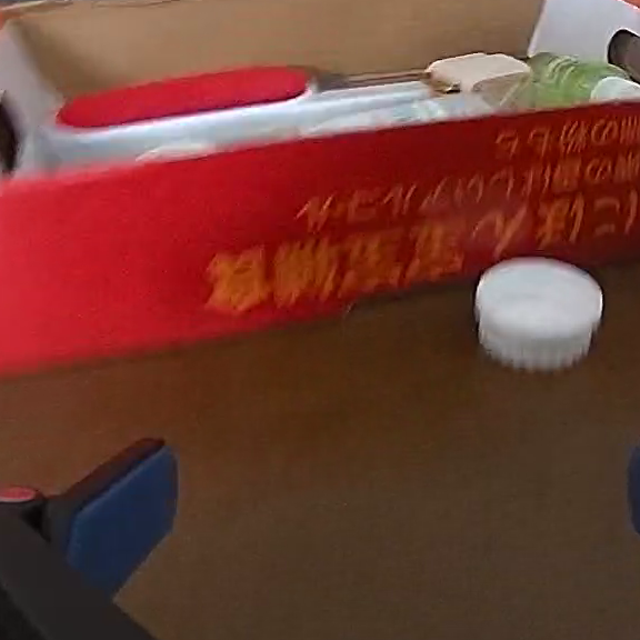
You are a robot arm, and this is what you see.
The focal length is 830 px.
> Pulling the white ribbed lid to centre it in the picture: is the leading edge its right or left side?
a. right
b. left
b.
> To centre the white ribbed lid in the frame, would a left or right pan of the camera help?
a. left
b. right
b.
